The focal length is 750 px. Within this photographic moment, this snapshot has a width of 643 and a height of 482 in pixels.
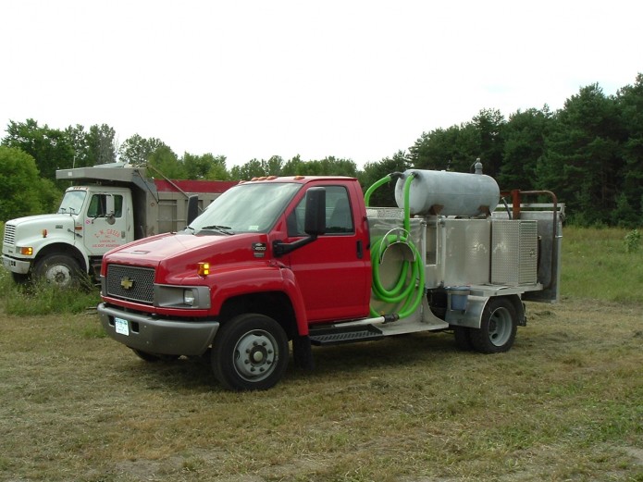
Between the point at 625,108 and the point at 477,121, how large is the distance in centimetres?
1347

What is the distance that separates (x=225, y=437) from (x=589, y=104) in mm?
42457

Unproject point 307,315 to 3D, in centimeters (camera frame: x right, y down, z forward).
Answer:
(-14, 77, 778)

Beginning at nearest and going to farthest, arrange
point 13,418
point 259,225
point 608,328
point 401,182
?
point 13,418 → point 259,225 → point 401,182 → point 608,328

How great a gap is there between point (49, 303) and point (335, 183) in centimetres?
650

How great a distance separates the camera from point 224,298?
22.8 feet

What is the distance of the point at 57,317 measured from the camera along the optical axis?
39.1 feet

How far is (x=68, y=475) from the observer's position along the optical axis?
4965 mm

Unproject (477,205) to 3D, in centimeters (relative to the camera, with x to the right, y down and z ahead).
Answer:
(201, -45, 971)

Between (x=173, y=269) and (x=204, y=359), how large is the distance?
1.95m

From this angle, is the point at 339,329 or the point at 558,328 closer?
the point at 339,329

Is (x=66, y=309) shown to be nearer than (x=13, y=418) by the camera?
No

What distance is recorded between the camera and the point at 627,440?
5.84 metres

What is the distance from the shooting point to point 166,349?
7.02 metres

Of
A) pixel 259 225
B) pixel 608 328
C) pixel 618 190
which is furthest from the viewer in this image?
pixel 618 190

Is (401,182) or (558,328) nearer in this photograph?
(401,182)

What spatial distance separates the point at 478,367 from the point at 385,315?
1213 mm

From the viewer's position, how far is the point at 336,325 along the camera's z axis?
8.05 m

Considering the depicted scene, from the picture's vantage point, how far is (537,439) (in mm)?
5801

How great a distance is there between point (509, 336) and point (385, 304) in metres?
2.05

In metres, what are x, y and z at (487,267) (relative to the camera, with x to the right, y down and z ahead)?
(2.17, 0.35, 9.90)

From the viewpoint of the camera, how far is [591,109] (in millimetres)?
43812

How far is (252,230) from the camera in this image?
24.9 feet
